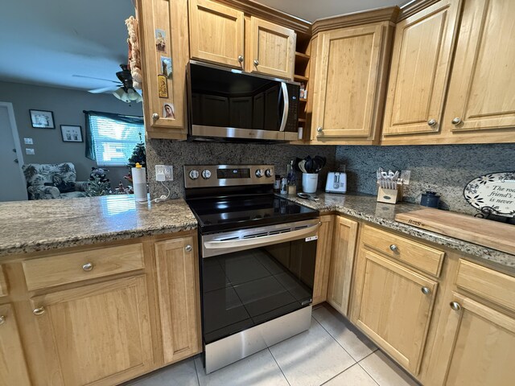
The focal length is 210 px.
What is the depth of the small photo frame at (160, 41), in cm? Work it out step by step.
Edge pixels: (160, 29), (160, 51)
Real size: about 12.4 cm
Size in the image = 51 - 29 = 22 px
Depth = focal length * real size / size in the image = 210 * 12.4 / 22 = 118.4 cm
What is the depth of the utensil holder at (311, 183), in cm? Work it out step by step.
Edge pixels: (310, 173), (310, 193)
Real size: about 18.3 cm
Size in the image = 193 - 173 = 20 px
Depth = focal length * real size / size in the image = 210 * 18.3 / 20 = 192.2 cm
